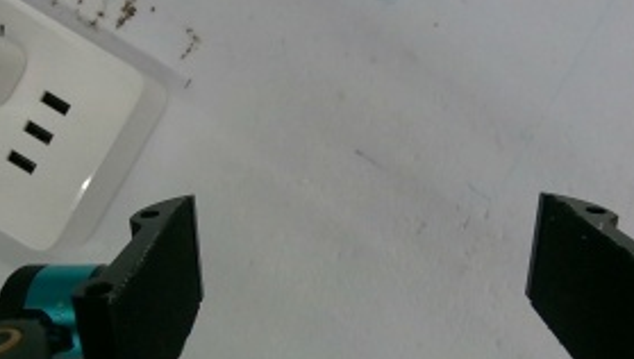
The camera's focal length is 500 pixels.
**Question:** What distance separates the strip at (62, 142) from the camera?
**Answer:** 19.9 centimeters

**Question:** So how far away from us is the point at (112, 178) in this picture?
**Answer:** 21.6 centimeters

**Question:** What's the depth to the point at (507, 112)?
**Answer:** 22.6 centimeters

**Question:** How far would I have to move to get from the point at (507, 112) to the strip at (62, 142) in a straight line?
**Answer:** 19.2 centimeters

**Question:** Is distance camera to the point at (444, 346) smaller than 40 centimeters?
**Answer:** yep

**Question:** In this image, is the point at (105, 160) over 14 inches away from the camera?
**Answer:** nope

